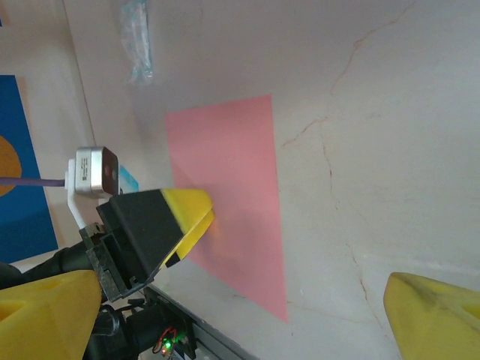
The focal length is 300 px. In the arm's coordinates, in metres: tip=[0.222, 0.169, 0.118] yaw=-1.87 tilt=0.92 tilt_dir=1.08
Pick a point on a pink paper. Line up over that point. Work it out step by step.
Pink paper: at (220, 144)
Going straight down, the gripper lands at: (401, 205)
Gap right in the image: about -0.171 m
Gap up in the image: about 0.006 m
Image right, in the arm's axes = (cos(yaw), sin(yaw)) = (cos(-1.87), sin(-1.87)) = (-0.295, -0.956)
Image up, in the arm's axes = (-sin(yaw), cos(yaw)) = (0.956, -0.295)
Move = gap right * image right + gap up * image up = -0.171 * (-0.295, -0.956) + 0.006 * (0.956, -0.295) = (0.056, 0.162) m
New position = tip + move = (0.222, 0.169) + (0.056, 0.162) = (0.278, 0.331) m
Length of the move = sqrt(0.056^2 + 0.162^2) = 0.171 m
Lined up before the move (within 0.02 m)? 0.171 >= 0.02, so no
